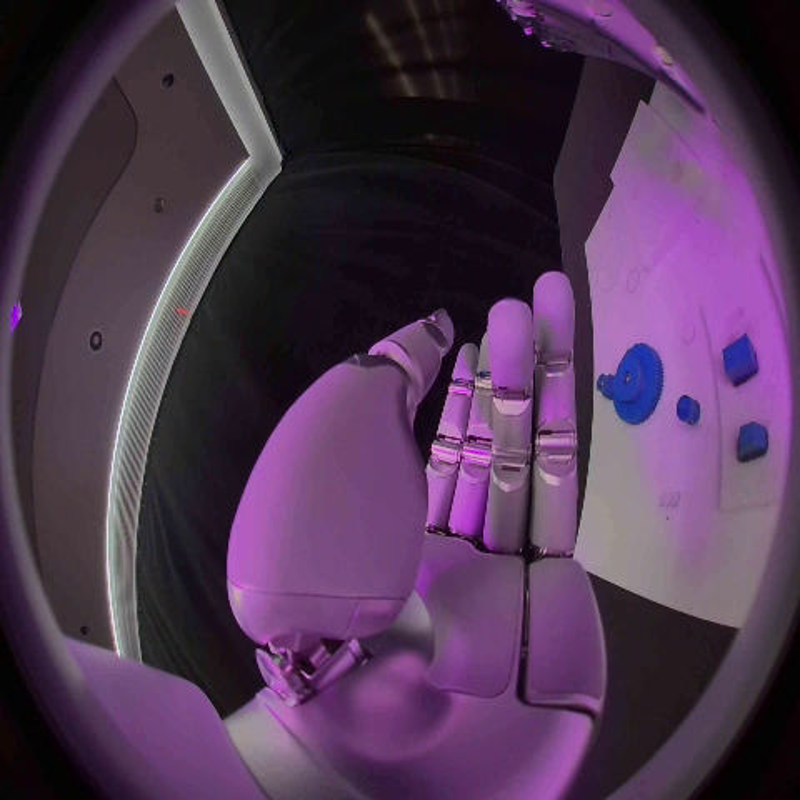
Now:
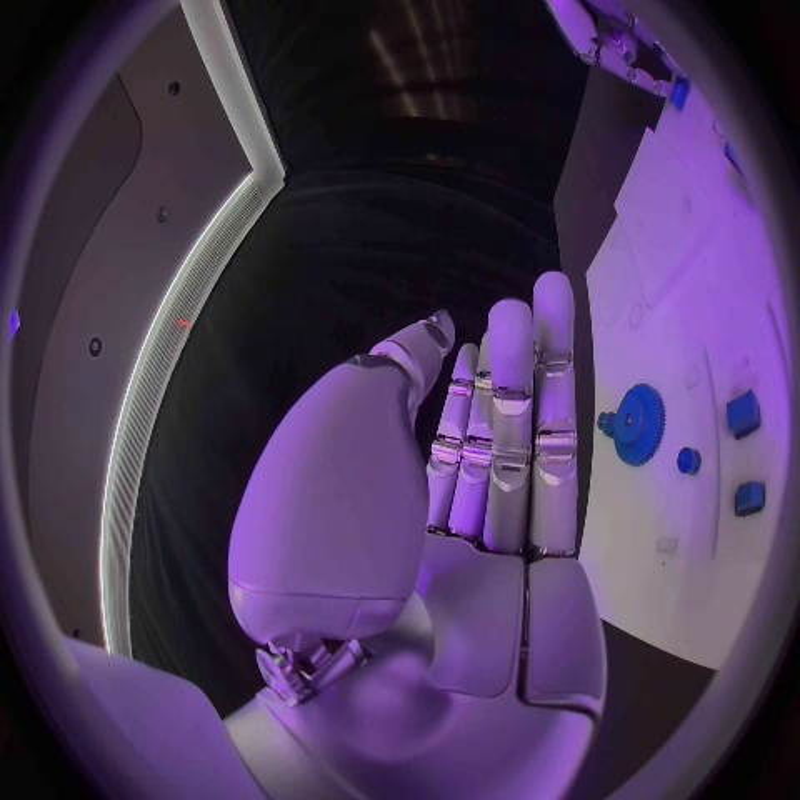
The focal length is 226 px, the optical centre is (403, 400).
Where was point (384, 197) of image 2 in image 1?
[382, 178]
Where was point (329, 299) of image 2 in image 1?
[328, 280]
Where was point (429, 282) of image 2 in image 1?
[428, 260]
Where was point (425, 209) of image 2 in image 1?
[424, 188]
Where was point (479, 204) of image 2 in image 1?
[478, 182]
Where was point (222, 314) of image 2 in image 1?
[222, 301]
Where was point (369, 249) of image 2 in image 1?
[368, 229]
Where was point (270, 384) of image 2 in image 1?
[272, 366]
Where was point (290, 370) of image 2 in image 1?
[291, 352]
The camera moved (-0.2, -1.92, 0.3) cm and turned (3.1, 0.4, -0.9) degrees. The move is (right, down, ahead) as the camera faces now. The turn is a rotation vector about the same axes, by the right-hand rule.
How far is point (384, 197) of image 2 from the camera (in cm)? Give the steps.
Same point in image 1: (382, 178)
Lens distortion: too large to triangulate
Depth ≈ 85.7 cm
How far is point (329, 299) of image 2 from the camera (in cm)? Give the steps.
Same point in image 1: (328, 280)
Lens distortion: too large to triangulate
Depth ≈ 79.5 cm
